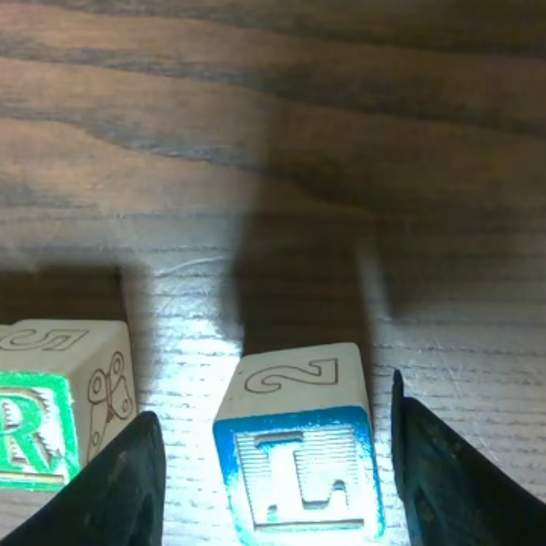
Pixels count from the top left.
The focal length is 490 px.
Q1. How far laterally do the gripper fingers have to travel to be aligned with the block at pixel 293,431 in inches?
A1. right 0.2 in

